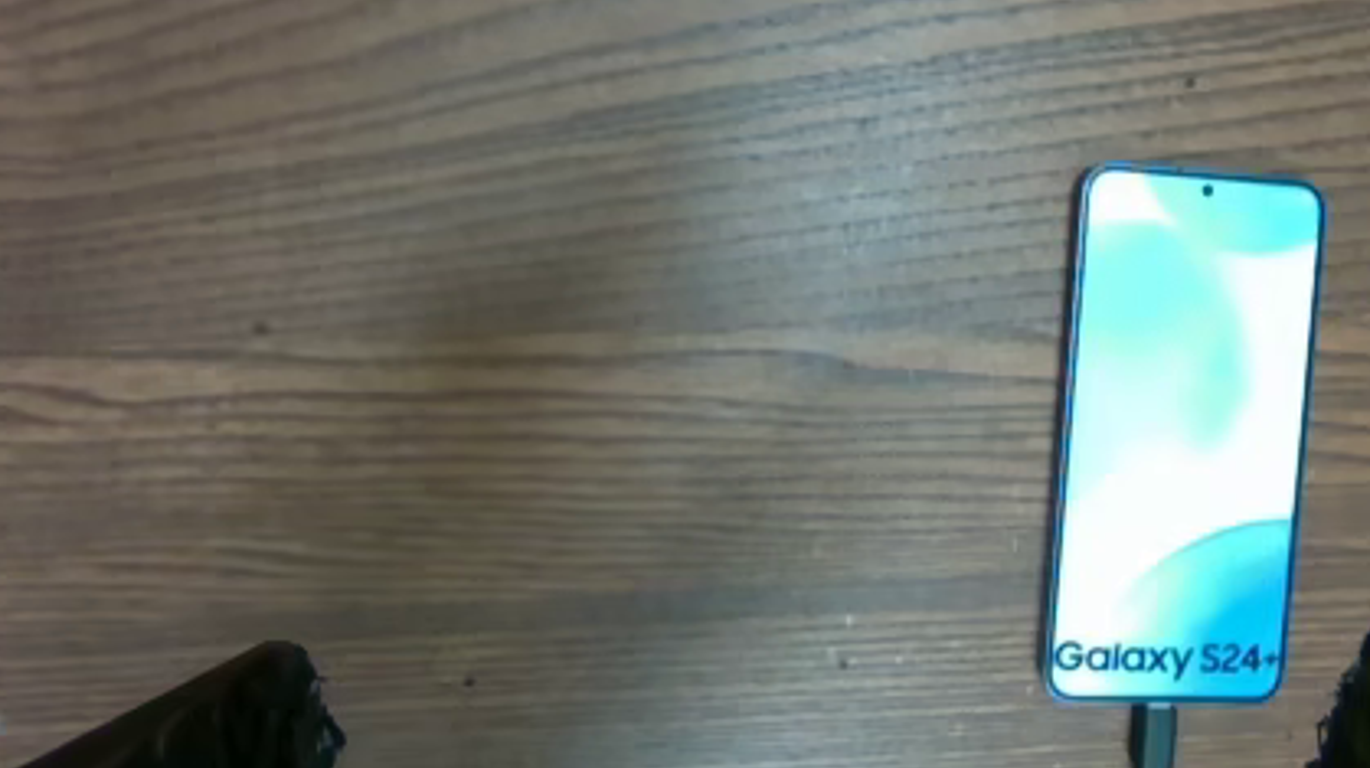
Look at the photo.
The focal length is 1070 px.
(1) What is the depth value of the phone? (in m) Number only.
Solution: 0.309
(2) How long is the phone from one end to the other? (in m) Number only.
Solution: 0.157
(3) Let's figure out how wide the phone is. (in m) Number only.
Solution: 0.075
